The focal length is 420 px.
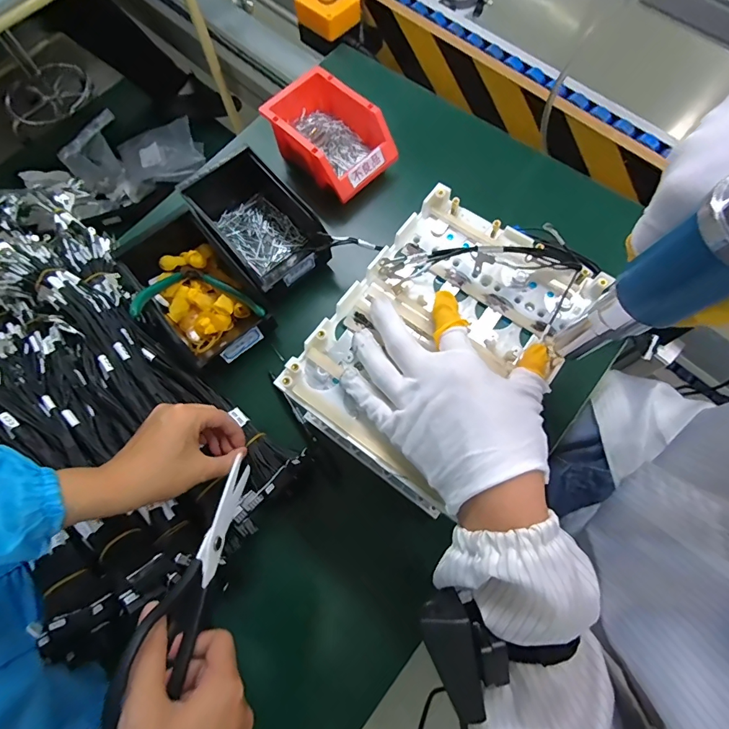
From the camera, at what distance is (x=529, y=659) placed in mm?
256

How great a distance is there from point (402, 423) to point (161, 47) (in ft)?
5.779

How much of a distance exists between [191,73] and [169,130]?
245 mm

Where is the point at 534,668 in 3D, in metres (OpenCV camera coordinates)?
(0.104, 0.185, 0.257)

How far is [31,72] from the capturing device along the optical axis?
64.58 inches

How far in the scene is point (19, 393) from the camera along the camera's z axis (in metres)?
0.430

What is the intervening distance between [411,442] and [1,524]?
27.8cm

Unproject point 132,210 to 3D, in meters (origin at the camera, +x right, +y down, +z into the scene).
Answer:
(-0.760, -0.504, 1.380)

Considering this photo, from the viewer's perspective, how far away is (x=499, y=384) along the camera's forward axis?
0.285 metres

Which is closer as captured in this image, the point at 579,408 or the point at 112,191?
the point at 579,408

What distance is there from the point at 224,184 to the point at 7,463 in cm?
43.4

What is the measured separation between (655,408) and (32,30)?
247.6cm

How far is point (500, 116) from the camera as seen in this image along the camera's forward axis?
0.664m

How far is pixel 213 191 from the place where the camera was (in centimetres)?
58.1

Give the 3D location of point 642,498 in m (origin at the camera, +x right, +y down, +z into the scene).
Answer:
(0.217, 0.104, 0.329)

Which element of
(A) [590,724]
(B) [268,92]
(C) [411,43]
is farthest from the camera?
(B) [268,92]

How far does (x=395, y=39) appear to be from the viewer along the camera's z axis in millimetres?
713

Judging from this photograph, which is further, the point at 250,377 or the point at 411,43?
the point at 411,43

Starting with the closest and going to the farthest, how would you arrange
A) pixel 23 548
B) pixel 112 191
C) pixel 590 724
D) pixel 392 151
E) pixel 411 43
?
pixel 590 724, pixel 23 548, pixel 392 151, pixel 411 43, pixel 112 191

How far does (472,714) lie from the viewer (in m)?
0.253

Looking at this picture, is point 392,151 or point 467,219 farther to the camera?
point 392,151

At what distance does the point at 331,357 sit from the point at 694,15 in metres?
1.025

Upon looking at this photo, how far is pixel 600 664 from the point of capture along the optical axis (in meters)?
0.262
